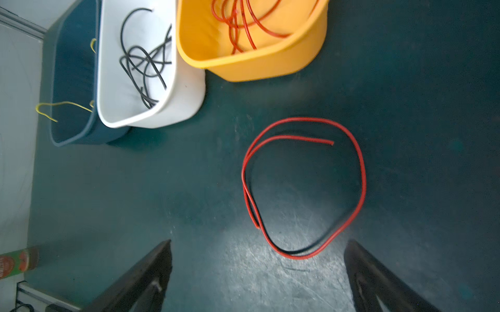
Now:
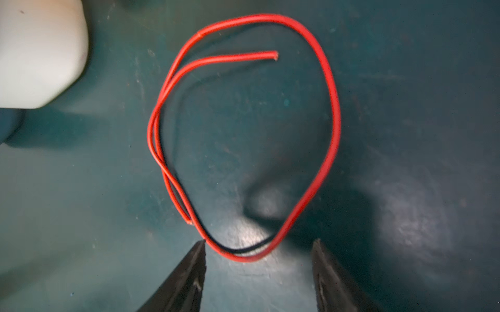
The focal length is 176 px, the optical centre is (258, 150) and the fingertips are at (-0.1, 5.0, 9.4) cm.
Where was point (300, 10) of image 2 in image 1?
[349, 123]
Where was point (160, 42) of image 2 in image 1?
[257, 113]
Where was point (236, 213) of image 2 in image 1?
[292, 228]
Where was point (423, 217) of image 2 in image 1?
[406, 250]
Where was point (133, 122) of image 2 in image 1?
[227, 155]
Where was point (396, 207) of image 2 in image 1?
[392, 242]
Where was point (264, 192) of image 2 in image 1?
[313, 218]
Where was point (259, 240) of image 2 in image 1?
[305, 247]
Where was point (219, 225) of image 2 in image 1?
[278, 233]
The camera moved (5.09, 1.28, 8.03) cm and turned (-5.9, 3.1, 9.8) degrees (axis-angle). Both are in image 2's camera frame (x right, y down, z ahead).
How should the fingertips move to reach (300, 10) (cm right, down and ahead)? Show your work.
Same point in image 1: (349, 123)
Lens distortion: small
With the camera's turn undone = (349, 123) rotated by (5.9, -3.1, -9.8) degrees = (332, 91)
Parallax in y = 91 - 10 = 81 px
Pixels from centre = 91 - 150 = -59 px
Depth = (focal length * move down - pixels from centre * move ahead) / parallax = (176 * 1.28 - (-59) * 8.03) / 81 = (225.28 - (-473.77)) / 81 = 699.05 / 81 = 8.6 cm
Right of the camera ≈ 2.0 cm
Down from the camera ≈ -6.4 cm
Offset = (right, down, depth) - fingertips = (2.0, -6.4, 8.6) - (-0.1, 5.0, 9.4) = (2.1, -11.4, -0.8) cm
Would the fingertips close on that exact spot? no
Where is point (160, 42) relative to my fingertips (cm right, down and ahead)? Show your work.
Same point in image 1: (257, 113)
Lens distortion: small
With the camera's turn undone = (257, 113) rotated by (5.9, -3.1, -9.8) degrees = (239, 95)
Parallax in x = 239 - 160 = 79 px
Pixels from centre = 239 - 258 = -19 px
Depth = (focal length * move right - pixels from centre * move ahead) / parallax = (176 * 5.09 - (-19) * 8.03) / 79 = (895.84 - (-152.57)) / 79 = 1048.41 / 79 = 13.3 cm
Right of the camera ≈ -7.5 cm
Down from the camera ≈ -7.7 cm
Offset = (right, down, depth) - fingertips = (-7.5, -7.7, 13.3) - (-0.1, 5.0, 9.4) = (-7.4, -12.7, 3.9) cm
Would the fingertips close on that exact spot? no
